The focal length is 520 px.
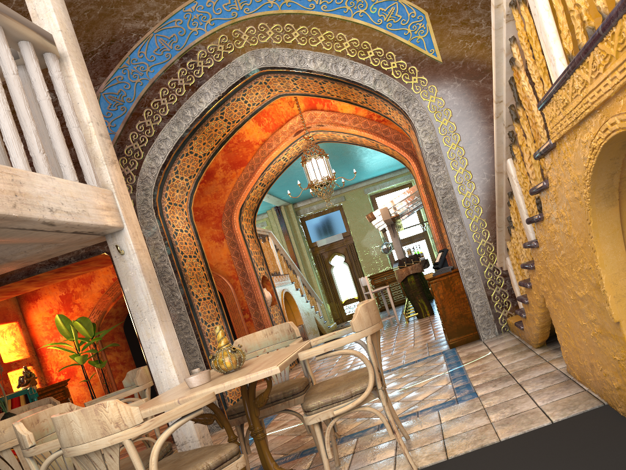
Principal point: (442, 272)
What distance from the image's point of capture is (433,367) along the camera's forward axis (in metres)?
6.44

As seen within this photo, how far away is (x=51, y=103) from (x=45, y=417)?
2.62 metres

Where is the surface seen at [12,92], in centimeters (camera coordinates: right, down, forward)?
(-328, -138, 398)

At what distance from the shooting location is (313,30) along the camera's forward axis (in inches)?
274

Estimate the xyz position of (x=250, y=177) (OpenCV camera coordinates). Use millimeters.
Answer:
(-3649, -1822, 10039)

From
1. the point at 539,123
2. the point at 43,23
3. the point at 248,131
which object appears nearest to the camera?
the point at 539,123

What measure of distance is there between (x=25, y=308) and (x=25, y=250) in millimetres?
6920

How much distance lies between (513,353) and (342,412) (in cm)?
281

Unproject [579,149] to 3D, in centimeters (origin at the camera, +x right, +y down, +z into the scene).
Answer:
(70, -62, 264)

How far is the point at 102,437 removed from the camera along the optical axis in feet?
8.21

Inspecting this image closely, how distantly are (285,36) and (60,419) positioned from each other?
585 centimetres

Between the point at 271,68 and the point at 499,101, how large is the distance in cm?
427

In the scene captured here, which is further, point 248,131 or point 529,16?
point 248,131

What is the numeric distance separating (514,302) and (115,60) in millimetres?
6237

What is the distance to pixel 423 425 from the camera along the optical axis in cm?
436

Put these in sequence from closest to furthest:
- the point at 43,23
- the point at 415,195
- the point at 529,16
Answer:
the point at 529,16
the point at 43,23
the point at 415,195

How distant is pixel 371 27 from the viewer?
22.8 ft

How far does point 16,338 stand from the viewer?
9.82 metres

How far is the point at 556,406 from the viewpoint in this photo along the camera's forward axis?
3.81m

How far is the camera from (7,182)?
11.6 ft

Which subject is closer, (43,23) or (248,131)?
(43,23)

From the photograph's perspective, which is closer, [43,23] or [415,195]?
[43,23]

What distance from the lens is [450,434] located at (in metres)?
3.95
